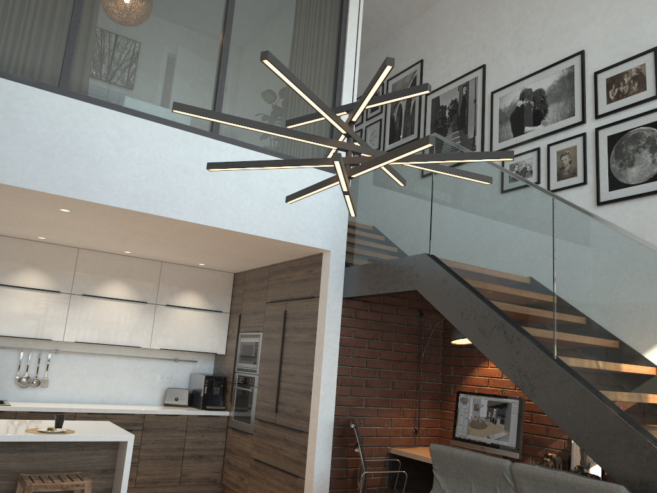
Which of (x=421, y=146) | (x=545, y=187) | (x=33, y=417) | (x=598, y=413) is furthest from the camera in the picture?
(x=33, y=417)

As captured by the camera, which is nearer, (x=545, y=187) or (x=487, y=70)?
(x=545, y=187)

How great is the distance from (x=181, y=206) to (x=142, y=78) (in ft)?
3.34

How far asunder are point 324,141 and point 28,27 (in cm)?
310

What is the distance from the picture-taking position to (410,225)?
4.43 meters

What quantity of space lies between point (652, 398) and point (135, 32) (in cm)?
415

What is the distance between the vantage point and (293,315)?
5342 mm

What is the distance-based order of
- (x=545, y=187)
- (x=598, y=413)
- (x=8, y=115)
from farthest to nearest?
(x=545, y=187) → (x=8, y=115) → (x=598, y=413)

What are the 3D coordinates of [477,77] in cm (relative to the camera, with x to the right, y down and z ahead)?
(150, -170, 576)

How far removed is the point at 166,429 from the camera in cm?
579

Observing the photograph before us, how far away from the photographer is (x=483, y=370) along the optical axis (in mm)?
5061

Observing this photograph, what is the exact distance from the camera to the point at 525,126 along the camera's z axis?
16.8 feet

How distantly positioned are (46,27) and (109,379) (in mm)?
3657

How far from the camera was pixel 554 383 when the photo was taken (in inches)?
122

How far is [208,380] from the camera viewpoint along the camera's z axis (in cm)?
622

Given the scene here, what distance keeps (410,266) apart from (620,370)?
1732 mm

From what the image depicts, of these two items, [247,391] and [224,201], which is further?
[247,391]

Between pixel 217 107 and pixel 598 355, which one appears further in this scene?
pixel 217 107

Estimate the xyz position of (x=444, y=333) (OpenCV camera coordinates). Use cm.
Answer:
(113, 85, 554)

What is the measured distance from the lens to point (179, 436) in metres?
5.85

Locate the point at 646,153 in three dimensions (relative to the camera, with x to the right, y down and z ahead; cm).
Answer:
(230, -68, 412)

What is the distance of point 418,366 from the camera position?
535 cm

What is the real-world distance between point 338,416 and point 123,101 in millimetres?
3035
